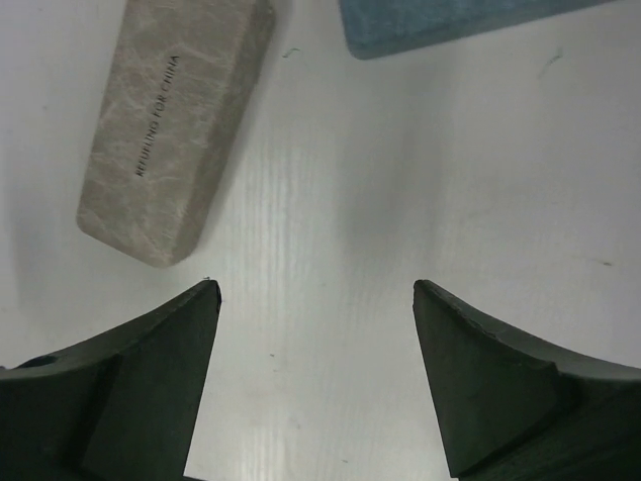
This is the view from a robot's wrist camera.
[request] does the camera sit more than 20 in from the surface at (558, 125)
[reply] no
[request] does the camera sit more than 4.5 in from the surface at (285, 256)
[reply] yes
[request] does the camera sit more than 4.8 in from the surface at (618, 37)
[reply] yes
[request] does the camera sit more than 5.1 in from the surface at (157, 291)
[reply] yes
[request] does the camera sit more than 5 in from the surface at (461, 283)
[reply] yes
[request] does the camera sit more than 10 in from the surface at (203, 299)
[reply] no
